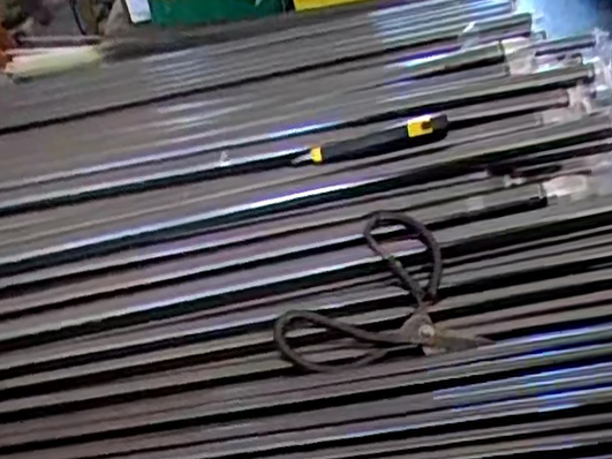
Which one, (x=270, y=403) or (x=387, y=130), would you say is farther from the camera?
(x=387, y=130)

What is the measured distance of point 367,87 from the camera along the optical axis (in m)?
0.81

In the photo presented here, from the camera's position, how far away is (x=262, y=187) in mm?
710

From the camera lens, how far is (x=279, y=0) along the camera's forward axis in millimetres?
1296

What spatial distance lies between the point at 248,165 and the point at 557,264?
1.003ft

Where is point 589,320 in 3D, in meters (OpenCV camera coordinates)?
(0.232, 0.074, 0.598)

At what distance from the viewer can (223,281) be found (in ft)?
2.13

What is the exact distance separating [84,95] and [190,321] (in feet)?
1.72

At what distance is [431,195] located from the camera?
0.69 meters

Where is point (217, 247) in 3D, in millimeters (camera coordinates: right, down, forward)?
(-82, 16, 679)

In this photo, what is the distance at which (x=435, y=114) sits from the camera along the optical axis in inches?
28.36

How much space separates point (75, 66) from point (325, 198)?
667mm

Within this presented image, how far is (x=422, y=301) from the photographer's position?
0.62 m

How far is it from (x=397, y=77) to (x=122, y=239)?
0.35 meters

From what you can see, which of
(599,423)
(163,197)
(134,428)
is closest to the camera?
(599,423)

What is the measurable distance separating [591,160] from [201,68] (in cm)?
53.4

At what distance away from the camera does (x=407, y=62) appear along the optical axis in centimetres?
84.9

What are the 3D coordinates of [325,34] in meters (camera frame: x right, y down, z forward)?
(0.028, -0.281, 1.059)

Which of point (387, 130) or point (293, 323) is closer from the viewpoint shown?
point (293, 323)

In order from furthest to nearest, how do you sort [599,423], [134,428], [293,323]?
1. [293,323]
2. [134,428]
3. [599,423]

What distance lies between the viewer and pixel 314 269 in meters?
0.65

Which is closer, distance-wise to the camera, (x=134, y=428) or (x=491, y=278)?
(x=134, y=428)

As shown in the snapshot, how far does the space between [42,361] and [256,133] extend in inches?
12.01
